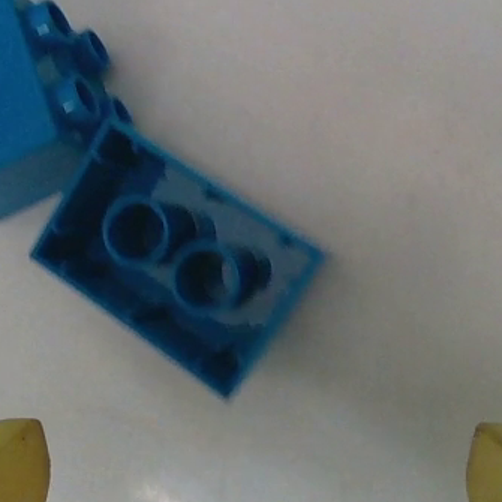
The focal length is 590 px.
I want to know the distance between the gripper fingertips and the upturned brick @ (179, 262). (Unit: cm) 4
